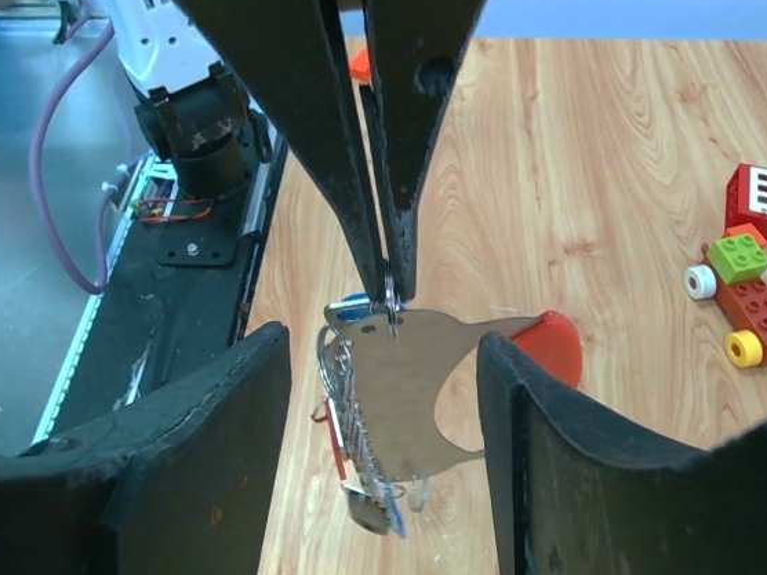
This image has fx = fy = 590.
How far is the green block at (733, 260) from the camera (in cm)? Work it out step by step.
Physical size ≈ 3.8 cm
Endpoints: (717, 271), (758, 245)
Size in pixels = √((758 − 717)² + (271 − 245)²) = 49 px
Distance from the camera = focal length × physical size ÷ size in pixels = 590 × 3.8 ÷ 49 = 45.8 cm
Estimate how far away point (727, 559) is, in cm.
3.7
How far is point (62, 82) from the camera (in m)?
0.423
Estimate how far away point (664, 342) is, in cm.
47.4
